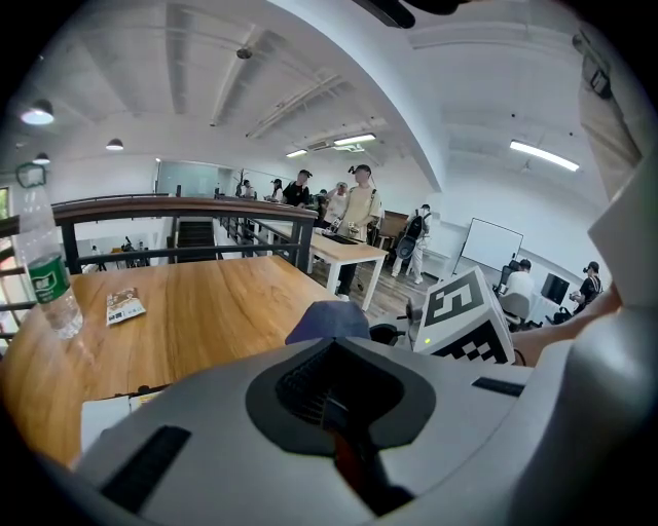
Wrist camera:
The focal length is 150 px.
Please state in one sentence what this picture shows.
The picture shows a wide-angle view from a gripper beside a wooden table in a bright, white-walled room, with several people in the background.
Given the point at (316, 398) and the point at (457, 149), return the one closer to the camera.
The point at (316, 398).
Please compare the point at (283, 354) and the point located at (326, 321) and say which is nearer to the camera.
The point at (283, 354).
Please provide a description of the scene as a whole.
In the foreground, grey gripper parts and a cube with black-and-white markers appear beside a wooden table that holds a clear plastic bottle with a green label and a small printed packet. Beyond a dark railing, several people stand or sit near other tables in a spacious white room. A whiteboard stands on the right, and lights are mounted on the high ceiling.
I'd like the distance from the camera to the point at (284, 325). In cm, please. A rough figure will do.
Approximately 34 cm.
